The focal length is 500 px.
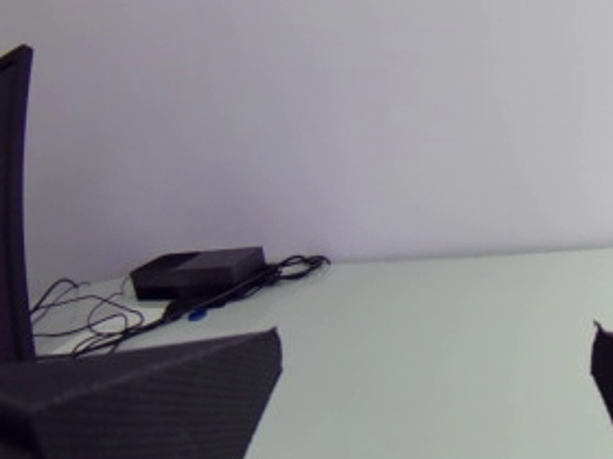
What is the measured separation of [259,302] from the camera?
775 mm

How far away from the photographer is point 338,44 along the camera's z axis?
0.784m

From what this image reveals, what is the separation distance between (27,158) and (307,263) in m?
0.953

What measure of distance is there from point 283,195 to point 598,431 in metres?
0.691

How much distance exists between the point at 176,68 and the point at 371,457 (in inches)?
32.62

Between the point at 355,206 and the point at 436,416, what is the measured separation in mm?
502

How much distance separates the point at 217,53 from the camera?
893 mm

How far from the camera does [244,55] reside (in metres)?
0.868

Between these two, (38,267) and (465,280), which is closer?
(465,280)

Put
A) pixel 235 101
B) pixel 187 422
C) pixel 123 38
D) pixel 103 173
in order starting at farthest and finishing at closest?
1. pixel 103 173
2. pixel 123 38
3. pixel 235 101
4. pixel 187 422

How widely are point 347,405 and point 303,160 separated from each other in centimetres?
51.4

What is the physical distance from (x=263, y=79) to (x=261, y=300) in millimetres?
383

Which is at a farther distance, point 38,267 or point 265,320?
point 38,267

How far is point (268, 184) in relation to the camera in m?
0.916

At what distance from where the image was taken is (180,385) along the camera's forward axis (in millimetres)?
76

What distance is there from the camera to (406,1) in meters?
0.714

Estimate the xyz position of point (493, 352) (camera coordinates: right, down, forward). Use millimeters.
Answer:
(184, 127, 466)

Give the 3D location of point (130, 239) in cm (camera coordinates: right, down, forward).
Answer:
(-42.1, 2.5, 112.9)

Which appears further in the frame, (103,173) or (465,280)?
(103,173)

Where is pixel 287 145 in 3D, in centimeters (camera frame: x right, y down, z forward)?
(-3.5, -14.7, 87.5)

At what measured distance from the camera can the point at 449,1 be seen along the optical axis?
68.3 cm

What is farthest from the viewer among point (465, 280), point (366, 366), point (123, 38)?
point (123, 38)

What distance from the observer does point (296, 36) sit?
0.813 m
